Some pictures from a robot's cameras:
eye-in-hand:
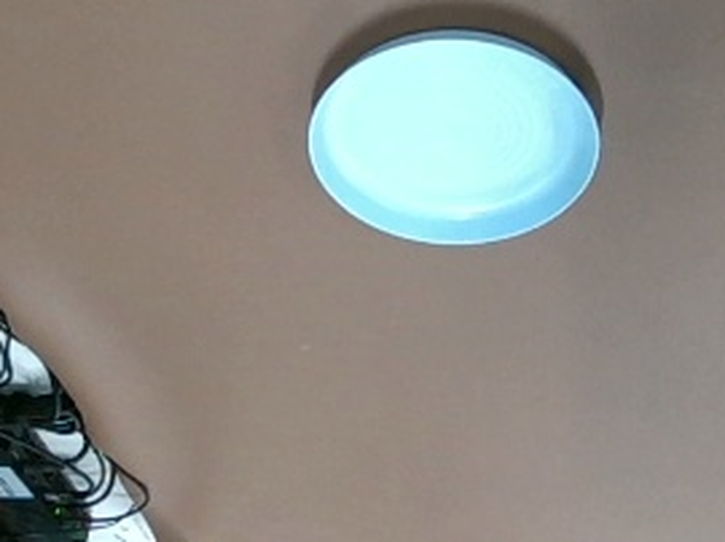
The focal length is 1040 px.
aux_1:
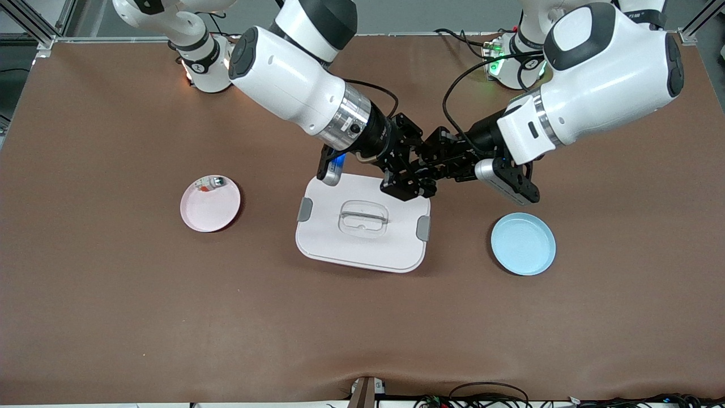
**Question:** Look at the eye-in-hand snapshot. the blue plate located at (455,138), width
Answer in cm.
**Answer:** Approx. 18.9 centimetres

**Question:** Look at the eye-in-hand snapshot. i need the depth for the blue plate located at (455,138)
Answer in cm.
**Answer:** Approx. 69.1 centimetres

